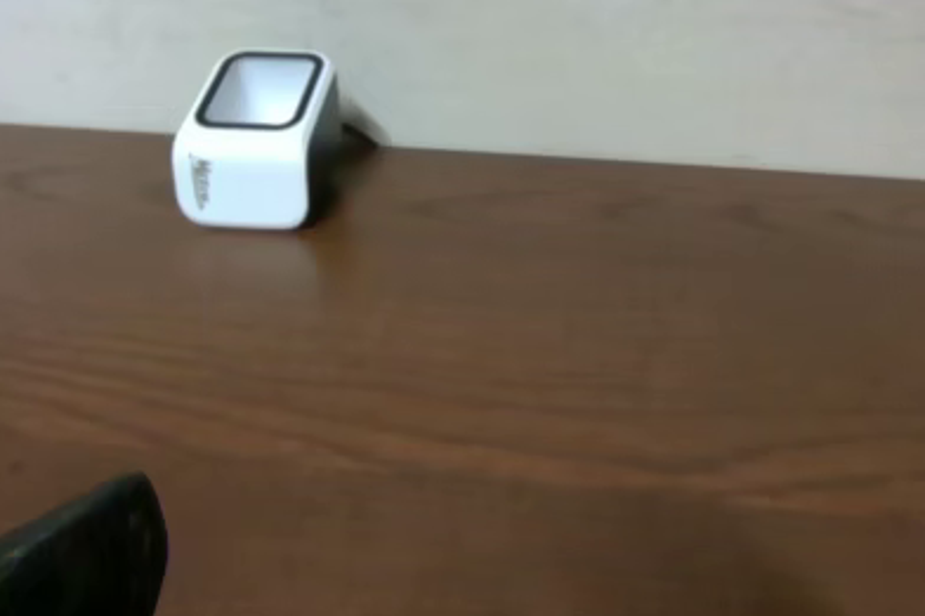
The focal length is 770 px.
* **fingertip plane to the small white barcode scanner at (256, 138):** 39 centimetres
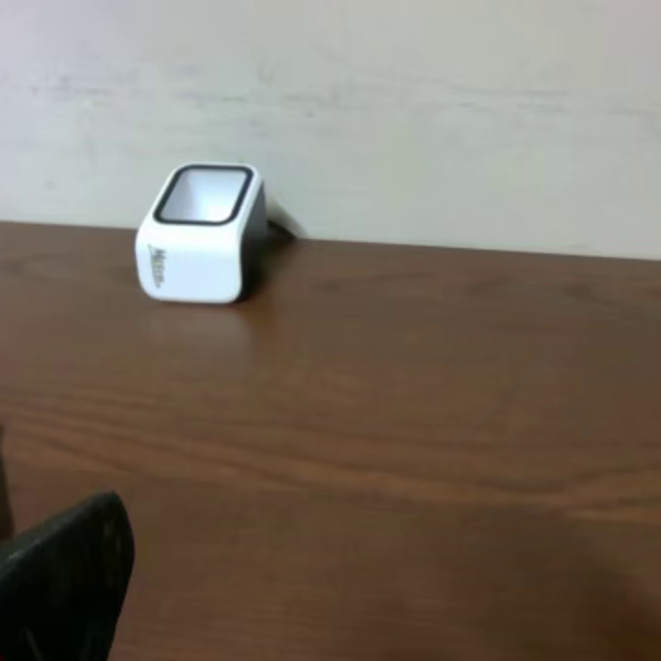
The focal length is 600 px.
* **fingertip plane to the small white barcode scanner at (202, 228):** 39 centimetres
